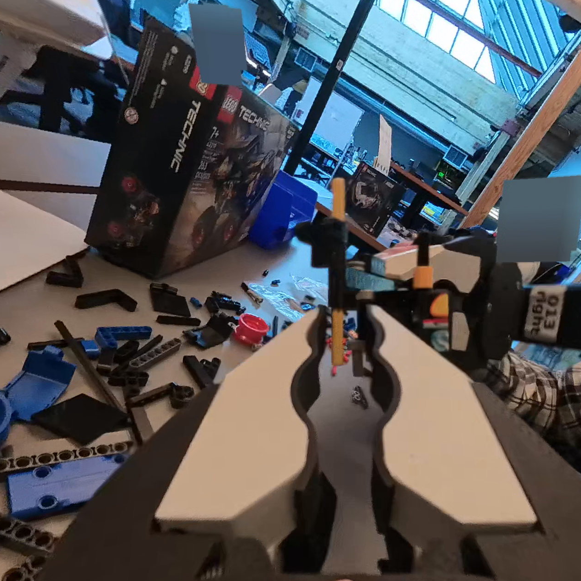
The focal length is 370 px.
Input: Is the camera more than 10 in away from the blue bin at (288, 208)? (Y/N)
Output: Y
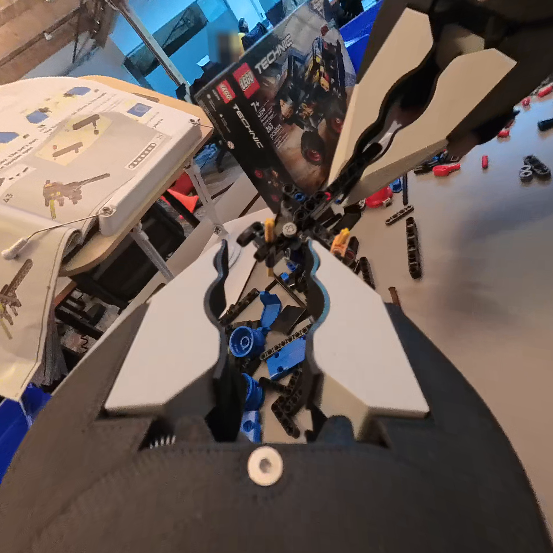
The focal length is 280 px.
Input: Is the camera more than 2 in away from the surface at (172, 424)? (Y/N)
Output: Y
